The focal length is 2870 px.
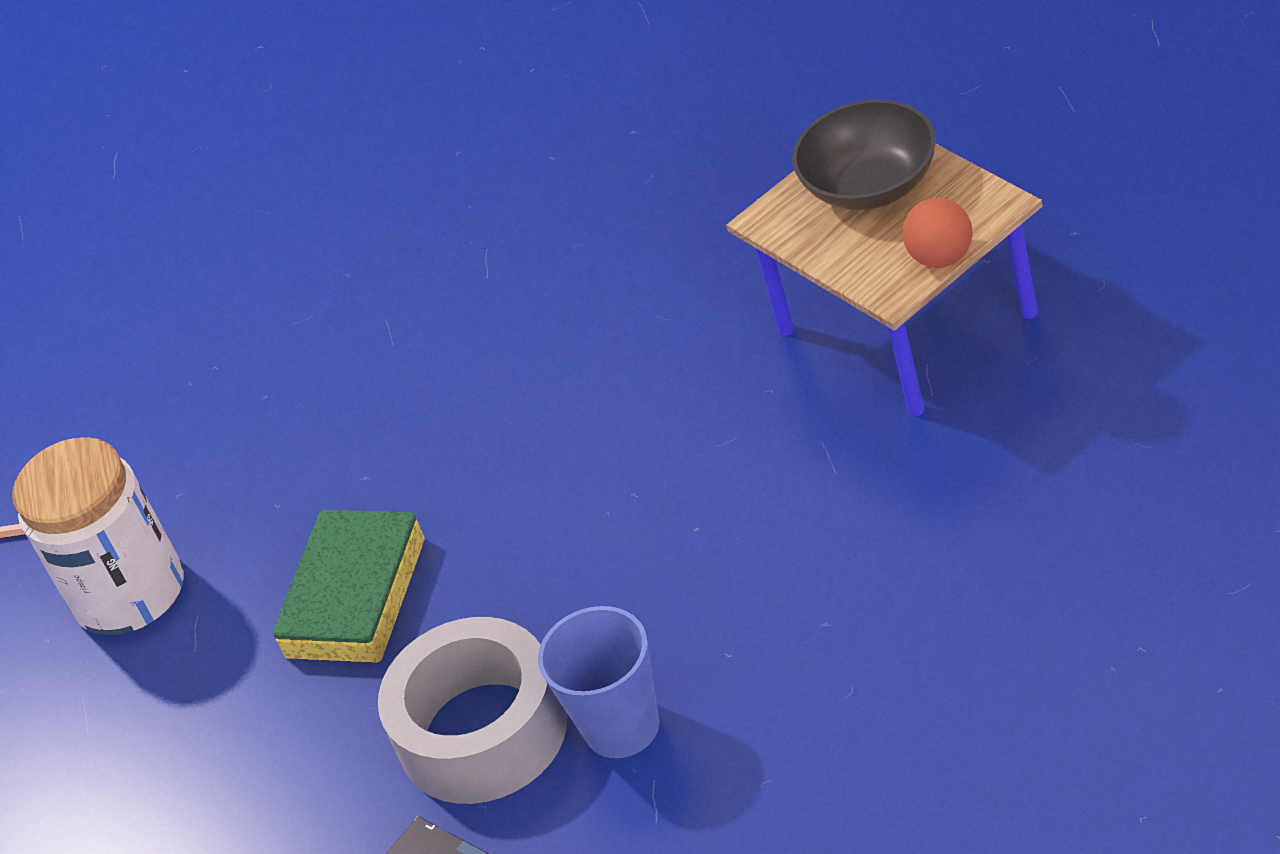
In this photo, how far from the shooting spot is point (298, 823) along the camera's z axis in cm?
180.2

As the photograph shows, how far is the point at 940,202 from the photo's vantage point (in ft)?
6.014

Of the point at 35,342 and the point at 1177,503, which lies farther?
the point at 35,342

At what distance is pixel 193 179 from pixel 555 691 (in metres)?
0.712

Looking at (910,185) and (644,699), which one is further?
(910,185)

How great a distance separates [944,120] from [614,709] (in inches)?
23.54

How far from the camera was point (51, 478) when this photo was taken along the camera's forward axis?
74.42 inches

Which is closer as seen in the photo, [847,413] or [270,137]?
[847,413]

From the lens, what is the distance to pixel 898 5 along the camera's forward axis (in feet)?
7.262

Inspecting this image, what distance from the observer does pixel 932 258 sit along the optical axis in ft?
6.012

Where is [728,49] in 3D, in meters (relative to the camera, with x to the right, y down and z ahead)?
(0.069, -0.293, 2.225)

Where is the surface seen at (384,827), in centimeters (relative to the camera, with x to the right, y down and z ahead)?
(-15.9, 24.9, 178.5)

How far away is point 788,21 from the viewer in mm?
2231

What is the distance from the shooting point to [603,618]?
5.788 ft

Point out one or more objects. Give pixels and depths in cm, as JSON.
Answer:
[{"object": "jar", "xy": [97, 536], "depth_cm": 187.6}]

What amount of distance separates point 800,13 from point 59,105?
625 millimetres

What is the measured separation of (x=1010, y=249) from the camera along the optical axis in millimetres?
1911

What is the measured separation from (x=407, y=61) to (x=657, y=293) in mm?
378
